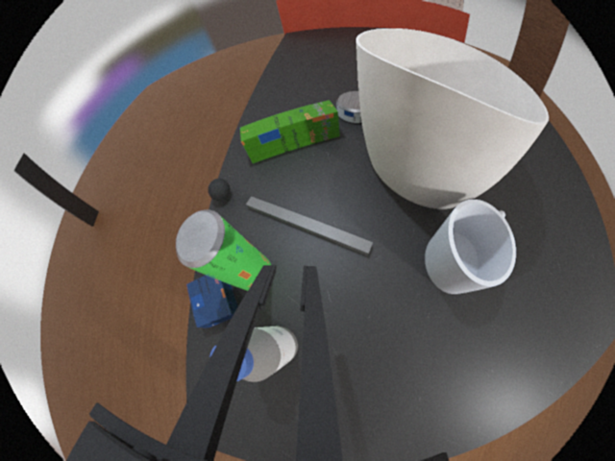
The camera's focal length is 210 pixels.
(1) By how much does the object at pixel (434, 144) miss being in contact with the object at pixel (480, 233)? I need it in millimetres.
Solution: 15 millimetres
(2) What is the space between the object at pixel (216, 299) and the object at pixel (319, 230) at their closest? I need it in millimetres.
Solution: 104 millimetres
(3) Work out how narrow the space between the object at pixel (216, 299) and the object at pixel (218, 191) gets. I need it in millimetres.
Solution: 121 millimetres
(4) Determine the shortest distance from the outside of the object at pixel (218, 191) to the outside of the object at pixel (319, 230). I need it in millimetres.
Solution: 42 millimetres
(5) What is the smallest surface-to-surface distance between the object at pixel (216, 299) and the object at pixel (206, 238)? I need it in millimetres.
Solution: 13 millimetres
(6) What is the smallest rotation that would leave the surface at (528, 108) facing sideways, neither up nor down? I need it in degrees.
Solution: 1°
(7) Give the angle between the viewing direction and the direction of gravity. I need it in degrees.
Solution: 26°
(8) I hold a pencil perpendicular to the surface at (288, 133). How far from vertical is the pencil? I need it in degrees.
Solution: 90°
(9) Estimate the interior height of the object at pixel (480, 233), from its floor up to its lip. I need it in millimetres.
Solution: 74 millimetres
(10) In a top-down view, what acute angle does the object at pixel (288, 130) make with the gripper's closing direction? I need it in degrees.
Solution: 17°
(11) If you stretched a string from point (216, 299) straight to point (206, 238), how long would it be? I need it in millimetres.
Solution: 125 millimetres
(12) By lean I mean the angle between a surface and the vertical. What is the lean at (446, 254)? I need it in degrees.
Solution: 2°
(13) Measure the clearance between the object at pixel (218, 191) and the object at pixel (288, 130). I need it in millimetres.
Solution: 60 millimetres
